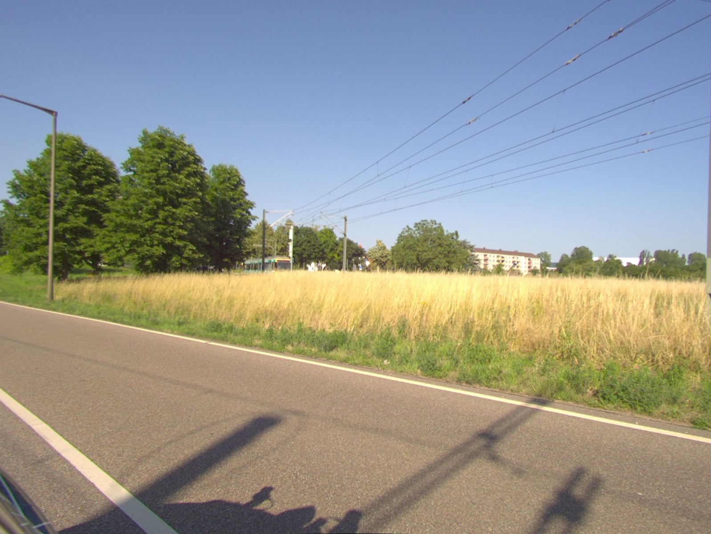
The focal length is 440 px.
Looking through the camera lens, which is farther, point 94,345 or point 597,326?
point 94,345

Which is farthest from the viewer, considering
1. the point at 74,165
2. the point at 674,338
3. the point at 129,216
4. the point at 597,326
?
the point at 74,165

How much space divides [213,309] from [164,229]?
59.5 feet

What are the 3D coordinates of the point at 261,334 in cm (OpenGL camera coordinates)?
(-217, -152, -1024)

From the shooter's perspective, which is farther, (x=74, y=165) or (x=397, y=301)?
(x=74, y=165)

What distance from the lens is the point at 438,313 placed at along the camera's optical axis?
830 cm

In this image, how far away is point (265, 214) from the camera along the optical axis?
44.8 m

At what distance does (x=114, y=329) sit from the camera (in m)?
11.7

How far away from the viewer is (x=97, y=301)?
18704 mm

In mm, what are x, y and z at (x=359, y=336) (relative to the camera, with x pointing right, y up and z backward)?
(92, -1373, -9046)

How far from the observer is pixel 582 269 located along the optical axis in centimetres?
945

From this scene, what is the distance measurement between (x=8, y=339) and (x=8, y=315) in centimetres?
725

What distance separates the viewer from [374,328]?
894cm

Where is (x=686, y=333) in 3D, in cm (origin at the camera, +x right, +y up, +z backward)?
(507, -99, -677)

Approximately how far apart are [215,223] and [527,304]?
3209cm

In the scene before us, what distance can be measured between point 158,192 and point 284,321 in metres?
22.4

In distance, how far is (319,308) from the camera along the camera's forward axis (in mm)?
11289

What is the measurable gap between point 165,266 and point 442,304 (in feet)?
87.2

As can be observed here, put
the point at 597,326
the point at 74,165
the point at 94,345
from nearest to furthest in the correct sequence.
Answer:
1. the point at 597,326
2. the point at 94,345
3. the point at 74,165

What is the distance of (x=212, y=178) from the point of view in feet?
127

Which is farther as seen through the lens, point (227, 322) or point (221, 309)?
point (221, 309)

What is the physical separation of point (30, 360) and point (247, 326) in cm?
395

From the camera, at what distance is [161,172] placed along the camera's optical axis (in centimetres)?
2946
